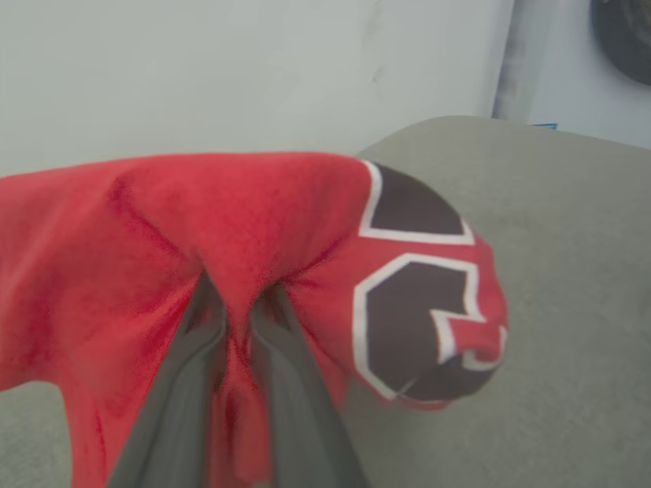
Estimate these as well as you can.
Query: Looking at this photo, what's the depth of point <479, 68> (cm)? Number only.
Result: 90.5
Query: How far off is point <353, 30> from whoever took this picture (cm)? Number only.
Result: 61.9
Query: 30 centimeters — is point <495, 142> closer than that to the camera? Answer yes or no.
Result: No.
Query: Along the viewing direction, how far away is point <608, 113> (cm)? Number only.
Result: 107.6
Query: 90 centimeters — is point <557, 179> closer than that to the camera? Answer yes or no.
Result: Yes.
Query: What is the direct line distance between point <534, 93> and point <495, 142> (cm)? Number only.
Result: 79.0
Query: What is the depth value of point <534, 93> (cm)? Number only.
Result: 115.3
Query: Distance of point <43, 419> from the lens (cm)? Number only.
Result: 21.5
